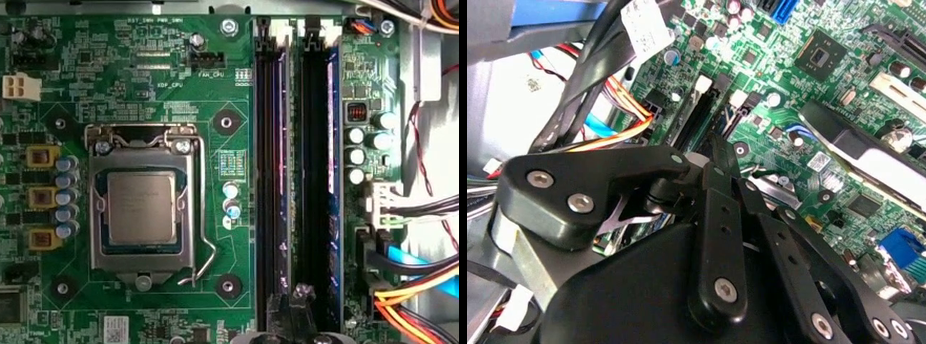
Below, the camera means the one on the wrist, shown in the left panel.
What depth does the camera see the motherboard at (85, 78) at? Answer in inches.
Roughly 7.6 in

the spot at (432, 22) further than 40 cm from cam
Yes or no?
No

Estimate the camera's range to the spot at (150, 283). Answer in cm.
Roughly 19.4 cm

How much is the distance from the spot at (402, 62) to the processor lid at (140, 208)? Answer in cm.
Roughly 14.1 cm

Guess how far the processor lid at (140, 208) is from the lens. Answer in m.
Roughly 0.189 m

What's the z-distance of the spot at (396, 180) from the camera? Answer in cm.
Roughly 18.7 cm

